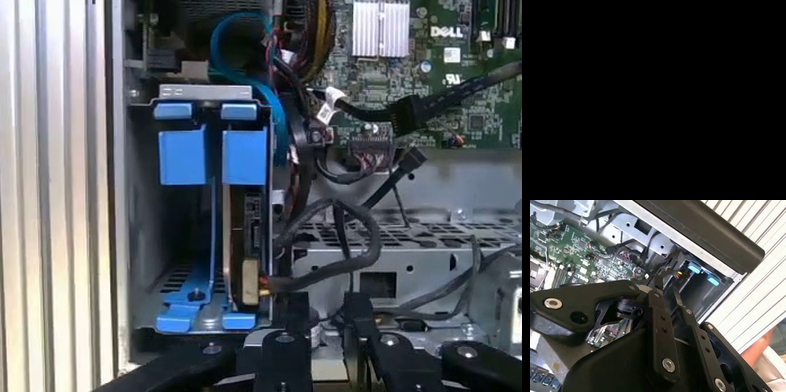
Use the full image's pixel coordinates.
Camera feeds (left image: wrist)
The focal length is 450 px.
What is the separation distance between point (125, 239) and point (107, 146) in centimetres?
4.4

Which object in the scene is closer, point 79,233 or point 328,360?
point 328,360

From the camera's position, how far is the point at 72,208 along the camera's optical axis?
38.1 cm

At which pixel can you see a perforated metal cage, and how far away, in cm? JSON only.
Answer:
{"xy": [424, 236], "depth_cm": 31.4}

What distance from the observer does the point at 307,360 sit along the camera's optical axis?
10.7 centimetres

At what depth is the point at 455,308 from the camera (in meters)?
0.272

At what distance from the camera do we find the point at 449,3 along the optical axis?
0.329 meters

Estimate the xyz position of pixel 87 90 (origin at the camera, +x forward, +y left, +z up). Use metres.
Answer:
(0.368, 0.142, 0.086)

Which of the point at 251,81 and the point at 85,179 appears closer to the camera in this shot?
the point at 251,81

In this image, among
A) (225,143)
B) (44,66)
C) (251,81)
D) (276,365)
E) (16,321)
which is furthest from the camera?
(16,321)

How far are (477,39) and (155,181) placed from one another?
0.260m

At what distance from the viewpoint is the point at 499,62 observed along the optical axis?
33.5cm

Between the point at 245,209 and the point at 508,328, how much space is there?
14.9 centimetres

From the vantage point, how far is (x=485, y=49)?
33.2cm

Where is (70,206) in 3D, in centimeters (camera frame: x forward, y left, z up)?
(38.1, 15.8, -0.8)

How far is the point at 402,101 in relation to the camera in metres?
0.337

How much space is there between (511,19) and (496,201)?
0.148 meters

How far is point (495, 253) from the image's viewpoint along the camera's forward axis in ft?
0.816

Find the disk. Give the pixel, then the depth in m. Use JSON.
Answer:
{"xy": [246, 236], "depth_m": 0.227}
